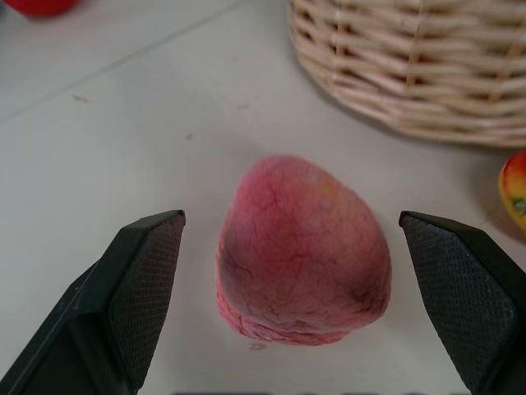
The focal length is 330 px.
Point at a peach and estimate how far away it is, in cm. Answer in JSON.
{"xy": [303, 251], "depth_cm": 8.9}
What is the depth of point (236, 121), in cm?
18.8
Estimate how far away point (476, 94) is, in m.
0.12
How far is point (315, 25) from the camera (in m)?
0.15
